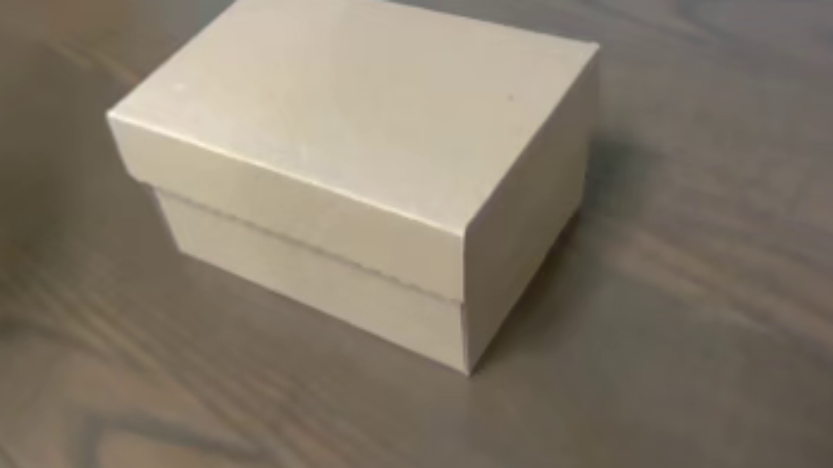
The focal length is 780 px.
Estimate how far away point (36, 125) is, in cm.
55.5
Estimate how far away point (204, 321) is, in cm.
41.9
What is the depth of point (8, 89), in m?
0.59
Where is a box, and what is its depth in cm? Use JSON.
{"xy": [354, 137], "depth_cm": 33.2}
